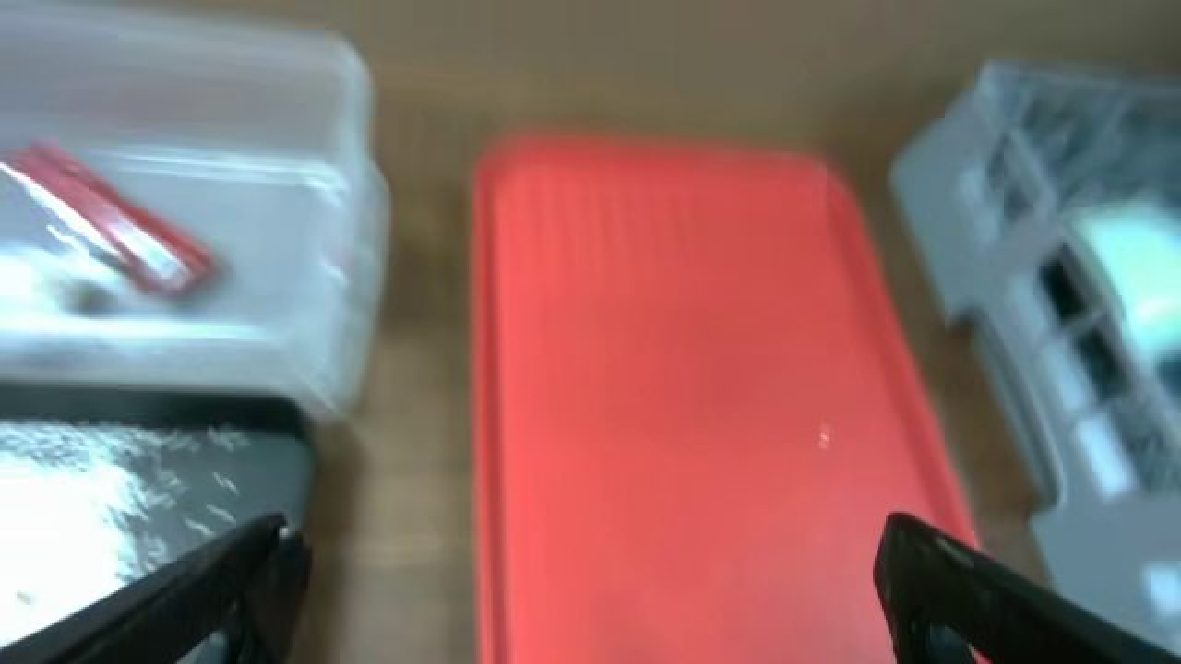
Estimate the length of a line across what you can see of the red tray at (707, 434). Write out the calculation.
True span ≈ 29.8 cm
Edge pixels: (475, 401), (925, 401)
Span in pixels = 925 - 475 = 450 px
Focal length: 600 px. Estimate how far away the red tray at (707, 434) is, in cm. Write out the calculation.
Distance = focal length * true span / span in pixels = 600 * 29.8 / 450 = 39.7 cm
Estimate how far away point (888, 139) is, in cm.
54.8
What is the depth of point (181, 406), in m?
0.306
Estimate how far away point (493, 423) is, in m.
0.349
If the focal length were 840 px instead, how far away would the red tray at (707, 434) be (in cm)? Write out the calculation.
Distance = focal length * true span / span in pixels = 840 * 29.8 / 450 = 55.6 cm
